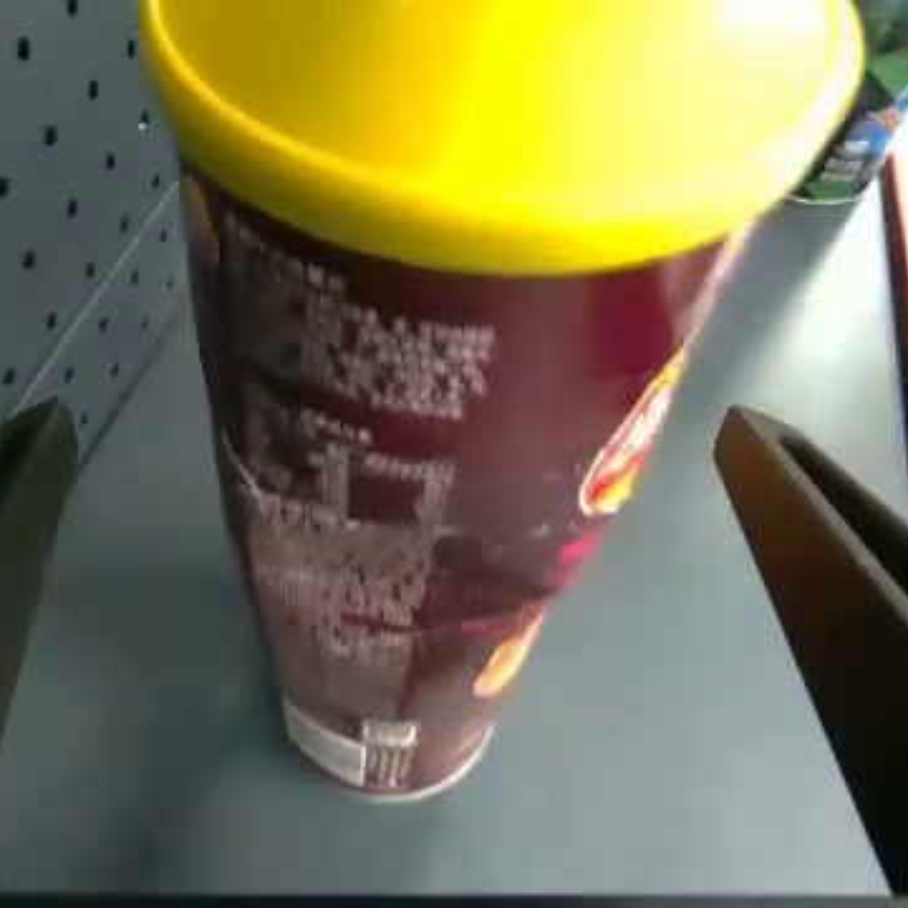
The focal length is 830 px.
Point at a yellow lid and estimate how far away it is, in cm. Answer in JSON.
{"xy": [518, 137], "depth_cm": 7.1}
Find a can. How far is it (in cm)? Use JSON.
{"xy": [455, 298], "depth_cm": 7.9}
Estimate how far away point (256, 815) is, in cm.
23.6
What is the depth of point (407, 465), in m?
0.101
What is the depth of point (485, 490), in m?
0.104
